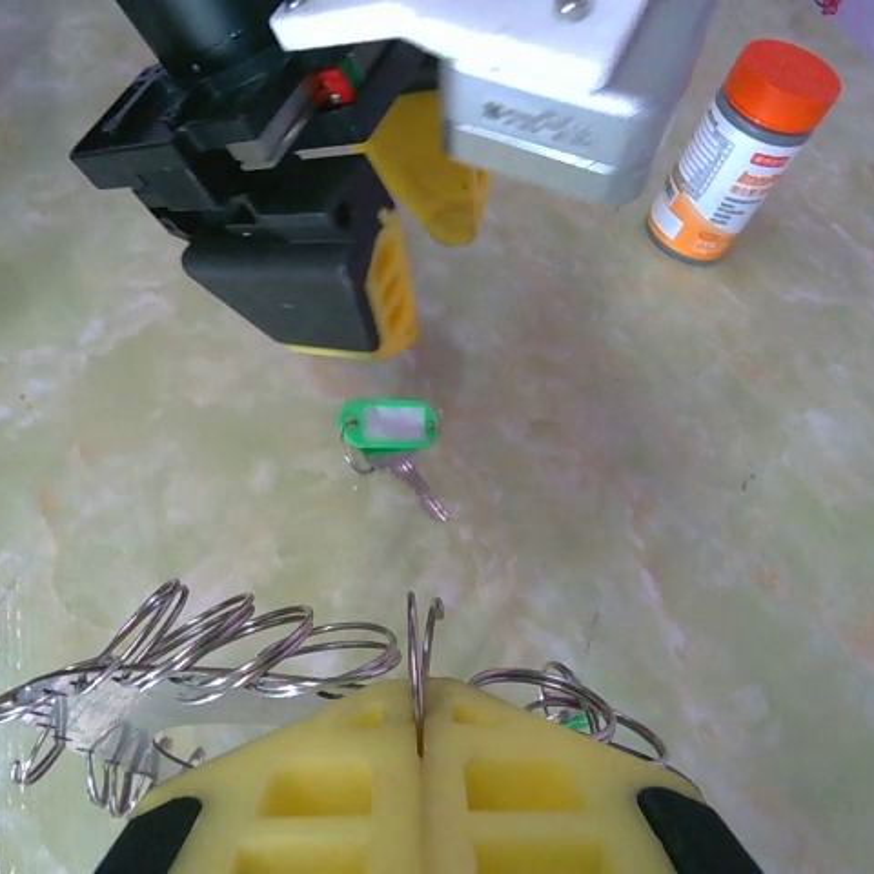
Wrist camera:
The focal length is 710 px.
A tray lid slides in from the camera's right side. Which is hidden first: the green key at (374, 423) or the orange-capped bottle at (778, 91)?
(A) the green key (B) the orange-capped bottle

B

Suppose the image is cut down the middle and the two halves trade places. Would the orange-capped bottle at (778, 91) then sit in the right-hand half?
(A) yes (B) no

B

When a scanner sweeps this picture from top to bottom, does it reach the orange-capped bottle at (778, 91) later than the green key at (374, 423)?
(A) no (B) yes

A

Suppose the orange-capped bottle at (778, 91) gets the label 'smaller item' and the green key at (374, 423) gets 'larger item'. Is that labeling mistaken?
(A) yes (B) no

A

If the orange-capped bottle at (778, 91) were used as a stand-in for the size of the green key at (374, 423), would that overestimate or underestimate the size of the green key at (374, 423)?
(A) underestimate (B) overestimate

B

